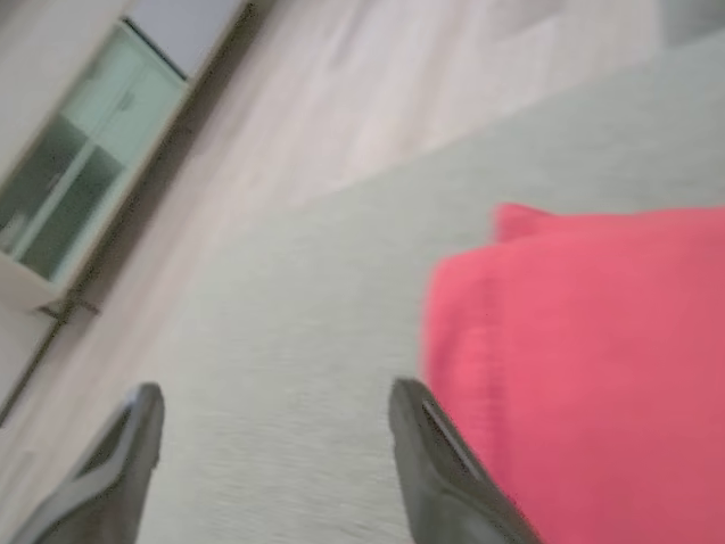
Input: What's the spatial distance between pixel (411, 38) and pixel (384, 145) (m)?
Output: 0.390 meters
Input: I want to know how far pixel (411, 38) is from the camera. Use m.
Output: 1.458 meters
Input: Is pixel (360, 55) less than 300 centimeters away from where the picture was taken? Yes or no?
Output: yes
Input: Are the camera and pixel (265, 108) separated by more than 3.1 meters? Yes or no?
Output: no
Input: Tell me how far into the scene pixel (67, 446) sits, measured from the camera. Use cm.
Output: 135.3 centimeters
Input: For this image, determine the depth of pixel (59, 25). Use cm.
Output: 219.1 centimeters
